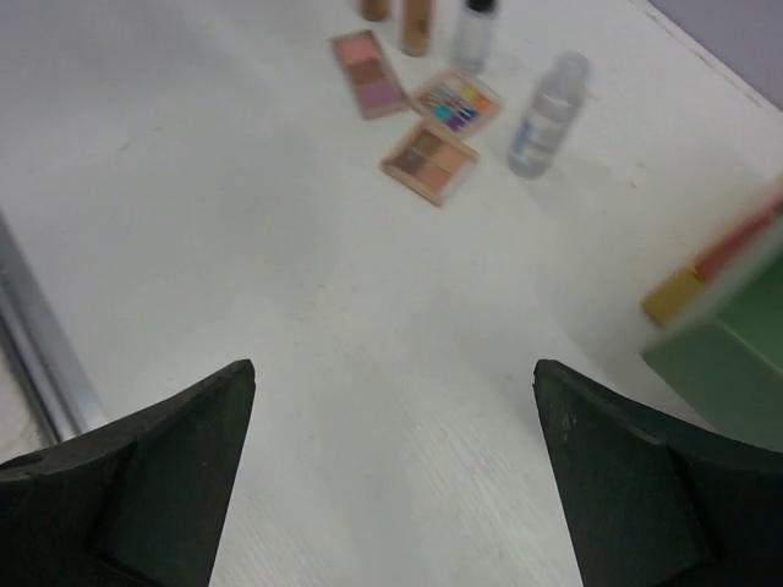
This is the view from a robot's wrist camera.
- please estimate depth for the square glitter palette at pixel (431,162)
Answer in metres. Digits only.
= 0.448
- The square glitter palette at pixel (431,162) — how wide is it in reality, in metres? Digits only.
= 0.070
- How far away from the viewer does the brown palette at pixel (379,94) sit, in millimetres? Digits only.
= 474
